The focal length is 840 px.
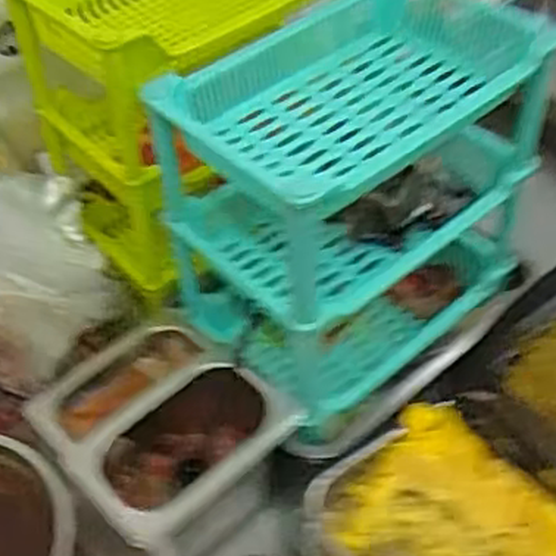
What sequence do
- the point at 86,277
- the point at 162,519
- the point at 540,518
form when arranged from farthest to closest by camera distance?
the point at 86,277, the point at 540,518, the point at 162,519

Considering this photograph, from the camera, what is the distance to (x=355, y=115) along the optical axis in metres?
0.743

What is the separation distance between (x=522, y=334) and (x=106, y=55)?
1.592 feet

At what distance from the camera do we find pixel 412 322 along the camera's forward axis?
901mm

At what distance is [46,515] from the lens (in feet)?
2.460

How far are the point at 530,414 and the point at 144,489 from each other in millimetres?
360

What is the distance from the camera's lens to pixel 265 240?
0.804 m

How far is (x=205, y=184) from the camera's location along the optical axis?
2.767 feet

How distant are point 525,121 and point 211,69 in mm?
290

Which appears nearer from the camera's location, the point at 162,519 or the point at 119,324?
the point at 162,519

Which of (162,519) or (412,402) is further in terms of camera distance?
(412,402)

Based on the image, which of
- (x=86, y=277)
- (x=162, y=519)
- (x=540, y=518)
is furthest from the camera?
(x=86, y=277)

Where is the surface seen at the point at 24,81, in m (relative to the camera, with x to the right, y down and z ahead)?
(-0.268, -0.208, 0.872)

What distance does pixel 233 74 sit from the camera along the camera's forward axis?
75.3 cm

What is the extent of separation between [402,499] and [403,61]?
0.398m

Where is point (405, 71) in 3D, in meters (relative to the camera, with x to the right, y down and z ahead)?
(0.114, -0.186, 0.760)

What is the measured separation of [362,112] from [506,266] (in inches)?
9.81

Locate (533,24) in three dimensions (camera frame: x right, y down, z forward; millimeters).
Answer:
(214, -213, 714)

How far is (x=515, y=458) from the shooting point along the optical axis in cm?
76.1

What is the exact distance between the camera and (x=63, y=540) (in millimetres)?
739

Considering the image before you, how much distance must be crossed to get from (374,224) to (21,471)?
0.403 metres

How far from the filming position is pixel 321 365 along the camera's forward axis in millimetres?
898

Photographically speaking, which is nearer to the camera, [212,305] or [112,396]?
[112,396]
